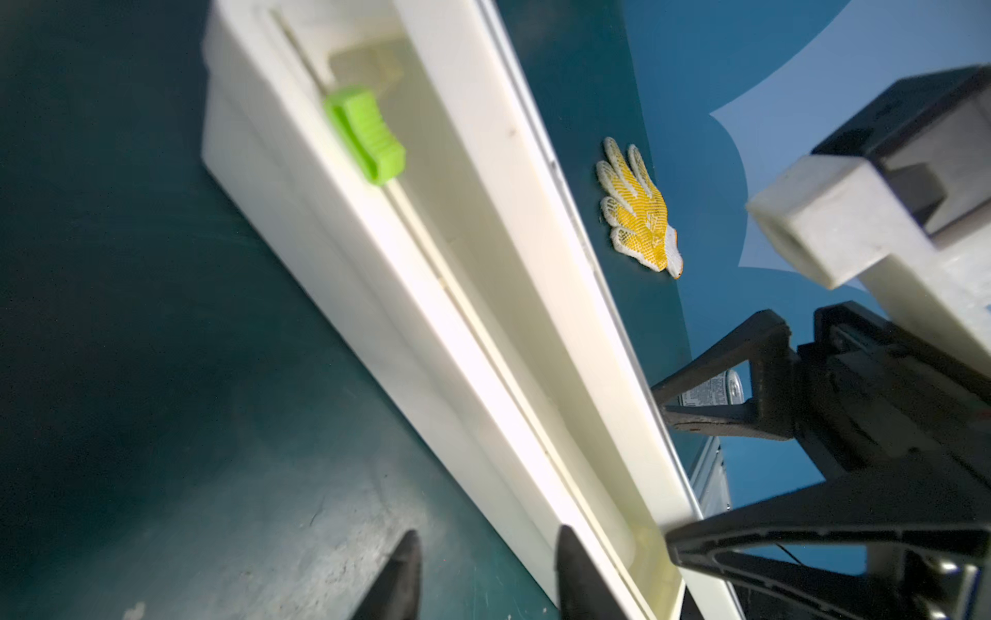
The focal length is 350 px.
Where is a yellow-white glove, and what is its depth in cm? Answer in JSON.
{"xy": [635, 210], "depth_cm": 42.2}
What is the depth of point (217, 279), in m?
0.14
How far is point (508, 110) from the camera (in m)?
0.07
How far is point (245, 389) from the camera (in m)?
0.14
